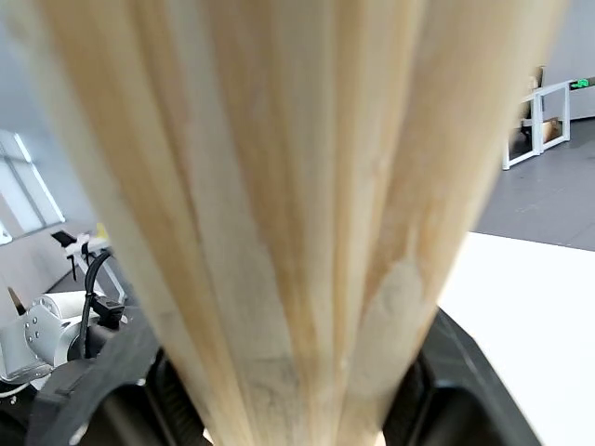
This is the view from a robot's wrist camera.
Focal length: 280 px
**Estimate how far from the lens pixel (392, 47) is. Tell me briefly.**
3.3 cm, roughly.

**Depth reading at pixel (416, 126)? Answer in a sentence.**
I'd estimate 3.8 cm.

**I want to know how far pixel (238, 133) is from the camera. Tell me briefly.**
Maybe 3.6 cm.

